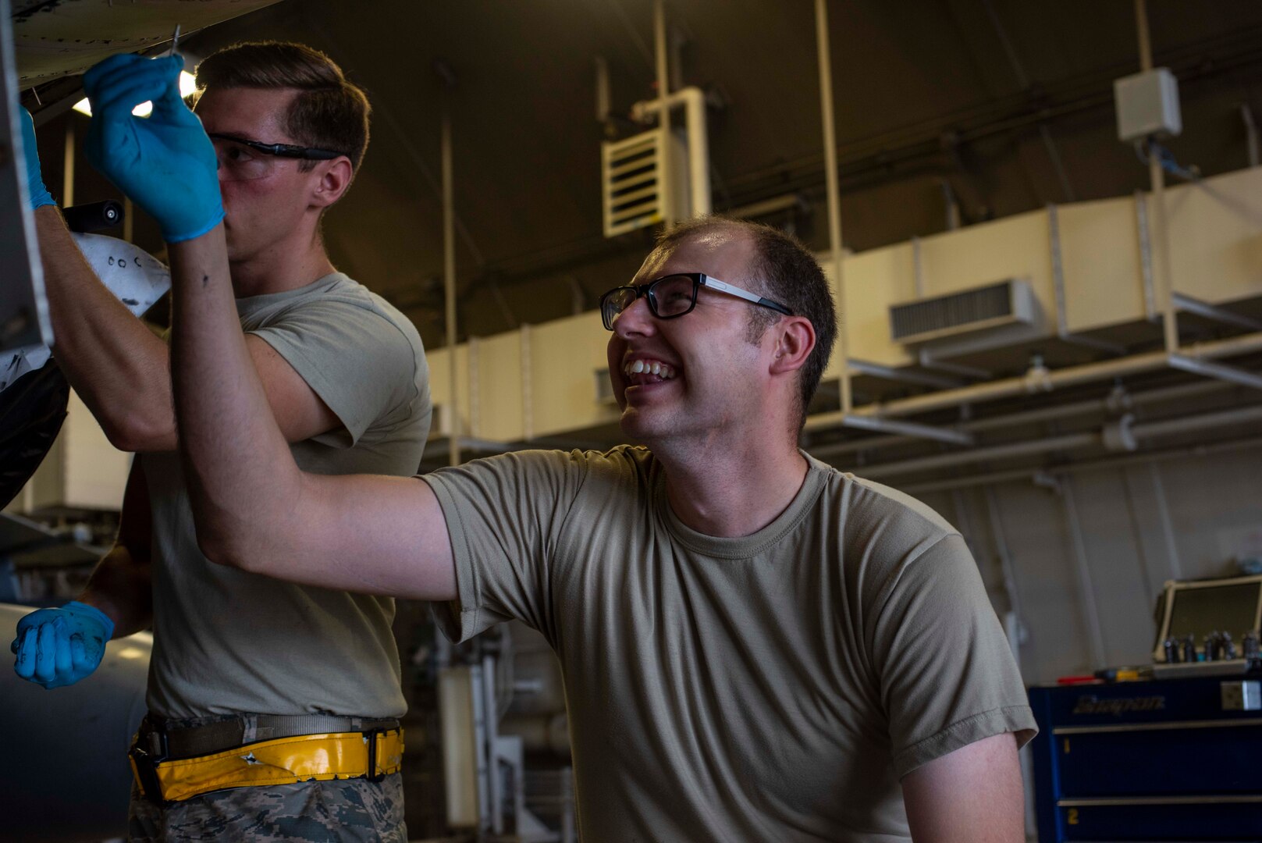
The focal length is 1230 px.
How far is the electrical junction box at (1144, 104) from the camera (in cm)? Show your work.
Edge pixels: (1148, 69), (1148, 136)
Actual size ≈ 28.2 cm
Size in the image = 136 - 69 = 67 px
Depth = focal length × actual size / size in the image = 1230 × 28.2 / 67 = 517.7 cm
